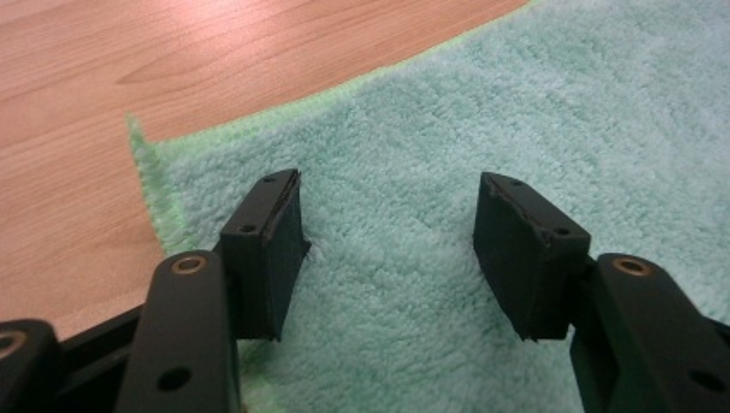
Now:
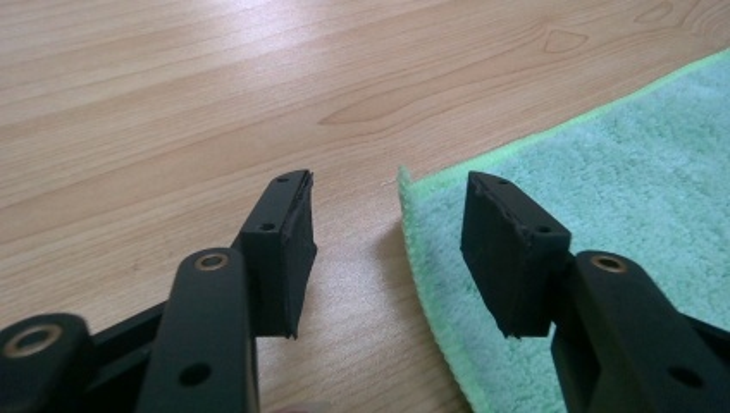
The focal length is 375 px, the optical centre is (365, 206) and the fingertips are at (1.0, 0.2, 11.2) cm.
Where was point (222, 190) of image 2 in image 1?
out of view
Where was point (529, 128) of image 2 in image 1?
[381, 63]
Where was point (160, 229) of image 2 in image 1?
out of view
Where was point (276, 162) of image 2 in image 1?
[54, 134]
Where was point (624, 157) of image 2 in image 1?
[485, 84]
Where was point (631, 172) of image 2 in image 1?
[495, 102]
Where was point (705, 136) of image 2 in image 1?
[587, 53]
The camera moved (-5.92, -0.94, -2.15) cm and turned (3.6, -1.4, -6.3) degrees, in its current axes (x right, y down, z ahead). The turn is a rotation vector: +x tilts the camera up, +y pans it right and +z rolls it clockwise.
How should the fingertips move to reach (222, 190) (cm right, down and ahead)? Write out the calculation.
Same point in image 1: out of view, so can't triangulate
Depth ≈ 13.7 cm
Right of the camera = (x − centre x) × depth ÷ focal length = (222 − 365) × 13.7 ÷ 375 = -5.2 cm
Down from the camera = (y − centre y) × depth ÷ focal length = (190 − 206) × 13.7 ÷ 375 = -0.6 cm
From the fingertips = (right, down, depth) − fingertips = (-5.2, -0.6, 13.7) − (1.0, 0.2, 11.2) = (-6.2, -0.8, 2.5) cm
Between the fingers? no
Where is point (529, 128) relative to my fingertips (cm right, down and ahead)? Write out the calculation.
Same point in image 1: (381, 63)
Lens distortion: small
With the camera's turn undone = (381, 63) rotated by (-3.6, 1.4, 6.3) degrees = (404, 92)
Disparity in x = 404 − 529 = -125 px
Pixels from centre = 404 − 365 = 39 px
Depth = (focal length × move right − pixels from centre × move ahead) ÷ disparity = (375 × (-5.92) − 39 × (-2.15)) ÷ (-125) = (-2220 − (-83.85)) ÷ (-125) = -2136.15 ÷ (-125) = 17.1 cm
Right of the camera = (x − centre x) × depth ÷ focal length = (529 − 365) × 17.1 ÷ 375 = 7.5 cm
Down from the camera = (y − centre y) × depth ÷ focal length = (128 − 206) × 17.1 ÷ 375 = -3.6 cm
From the fingertips = (right, down, depth) − fingertips = (7.5, -3.6, 17.1) − (1.0, 0.2, 11.2) = (6.5, -3.8, 5.9) cm
Between the fingers? no
